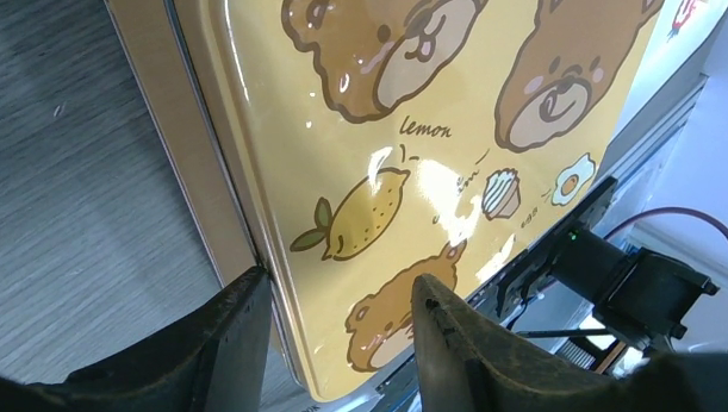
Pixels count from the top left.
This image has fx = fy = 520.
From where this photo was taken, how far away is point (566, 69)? 0.18 meters
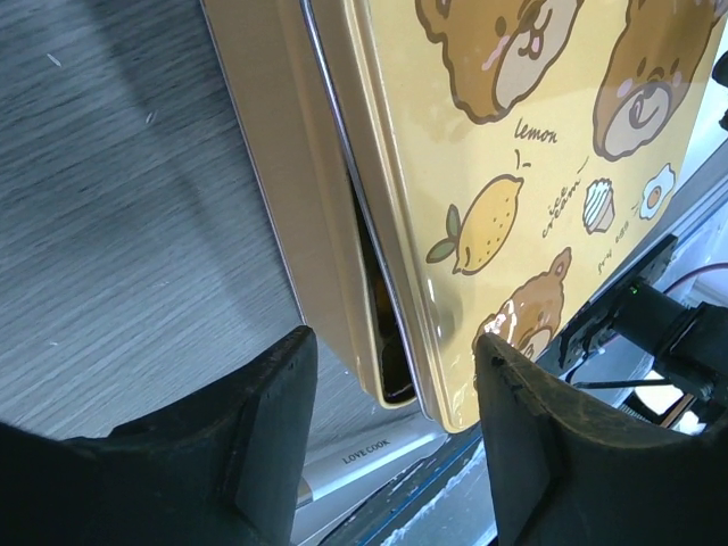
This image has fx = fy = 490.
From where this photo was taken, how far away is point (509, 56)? 0.11 meters
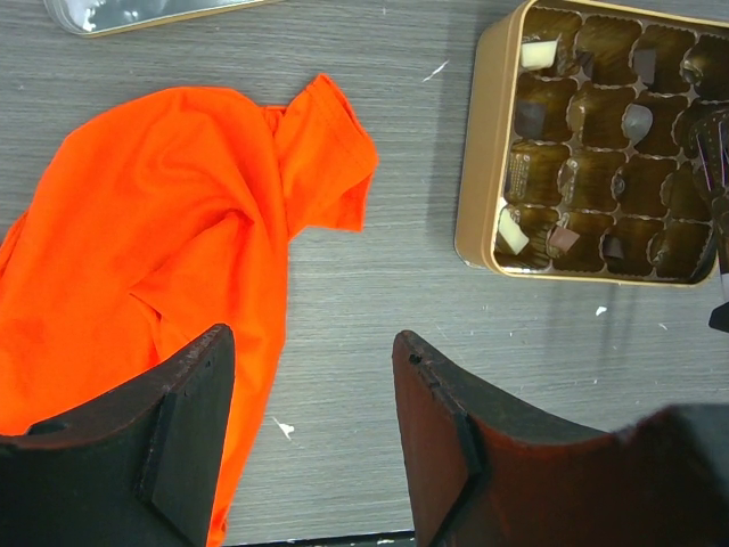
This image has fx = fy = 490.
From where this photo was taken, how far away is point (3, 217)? 0.31 meters
